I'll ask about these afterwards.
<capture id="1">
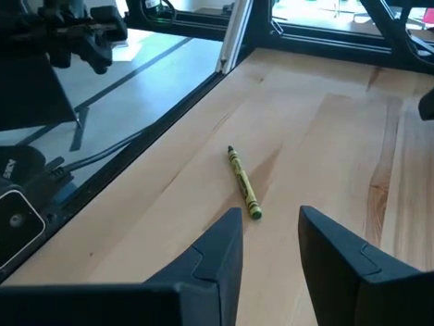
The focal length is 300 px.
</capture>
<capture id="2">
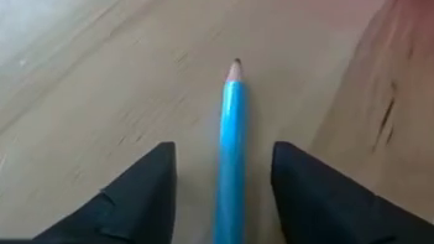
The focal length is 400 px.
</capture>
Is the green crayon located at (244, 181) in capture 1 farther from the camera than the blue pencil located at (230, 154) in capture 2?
Yes

